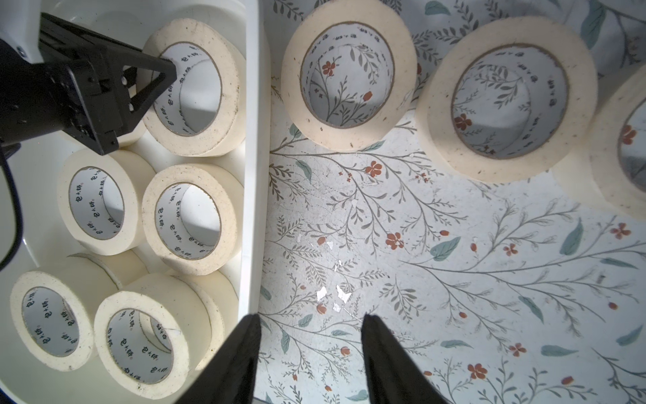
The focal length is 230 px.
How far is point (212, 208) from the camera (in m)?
0.28
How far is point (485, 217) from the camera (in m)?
0.23
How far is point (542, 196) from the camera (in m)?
0.21
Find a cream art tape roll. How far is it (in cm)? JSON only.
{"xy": [348, 61], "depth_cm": 22.6}
